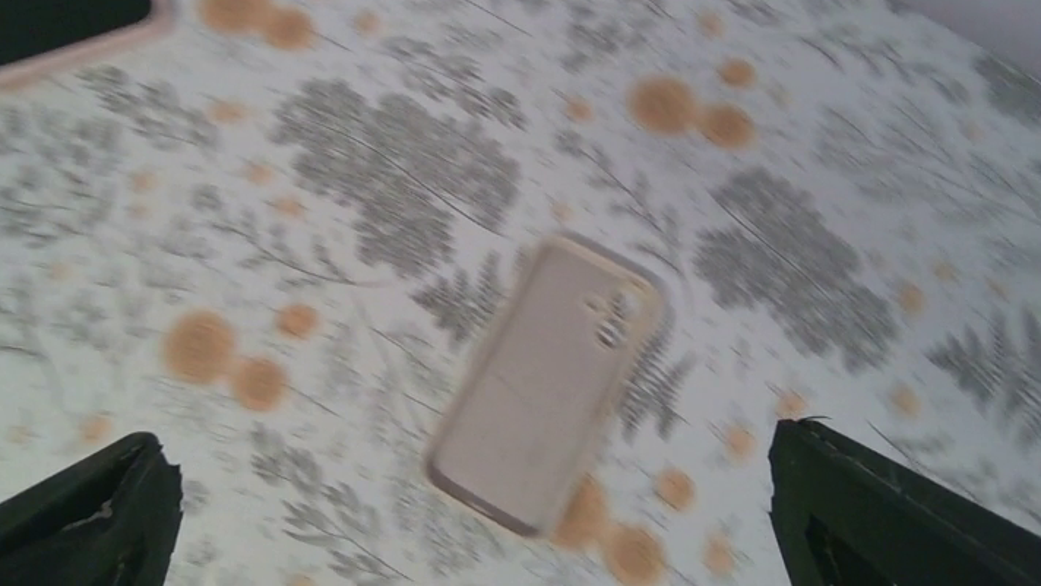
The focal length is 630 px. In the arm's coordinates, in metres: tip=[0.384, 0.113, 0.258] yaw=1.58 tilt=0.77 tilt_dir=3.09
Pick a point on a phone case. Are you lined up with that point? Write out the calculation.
Phone case: at (12, 75)
Spot straight below the gripper: (459, 453)
Error right in the image ≈ -0.275 m
Error up in the image ≈ 0.218 m
Image right, in the arm's axes = (cos(yaw), sin(yaw)) = (cos(1.58), sin(1.58)) = (-0.009, 1.000)
Image up, in the arm's axes = (-sin(yaw), cos(yaw)) = (-1.000, -0.009)
Move = error right × image right + error up × image up = -0.275 × (-0.009, 1.000) + 0.218 × (-1.000, -0.009) = (-0.216, -0.277) m
Goal = tip + move = (0.384, 0.113) + (-0.216, -0.277) = (0.168, -0.164) m
Length of the move = √((-0.216)² + (-0.277)²) = 0.351 m
Lined up (within 0.02 m)? 0.351 ≥ 0.02, so no
